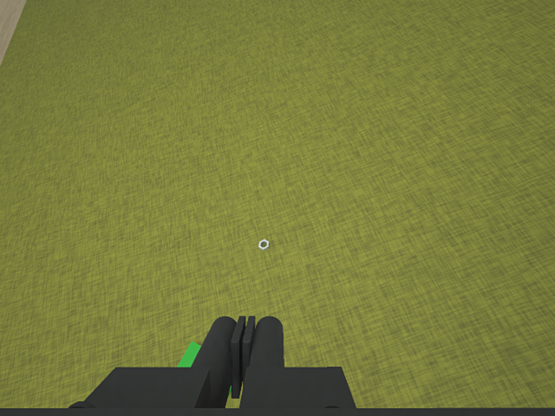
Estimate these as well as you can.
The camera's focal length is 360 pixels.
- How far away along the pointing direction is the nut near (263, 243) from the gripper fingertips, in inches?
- 9.4 in
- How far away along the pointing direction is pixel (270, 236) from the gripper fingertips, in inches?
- 9.6 in
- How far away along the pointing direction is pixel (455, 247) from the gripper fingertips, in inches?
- 7.5 in
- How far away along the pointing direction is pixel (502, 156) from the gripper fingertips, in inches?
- 9.0 in
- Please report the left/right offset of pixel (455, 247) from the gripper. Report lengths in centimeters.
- Right 15.8 cm
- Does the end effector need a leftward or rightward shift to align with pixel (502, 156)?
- Right
